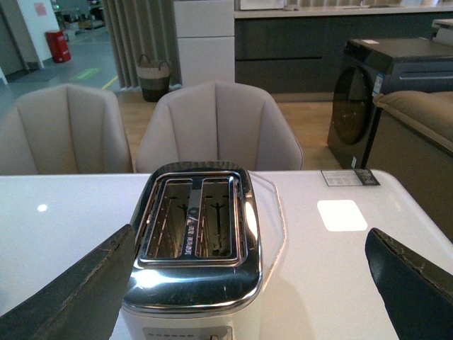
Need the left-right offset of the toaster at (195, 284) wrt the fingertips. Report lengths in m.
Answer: Best guess: 0.038 m to the left.
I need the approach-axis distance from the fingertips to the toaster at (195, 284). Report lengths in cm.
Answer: That'd be 10.0 cm.
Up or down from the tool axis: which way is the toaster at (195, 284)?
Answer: The gripper should go down.
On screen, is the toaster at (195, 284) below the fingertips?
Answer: Yes.
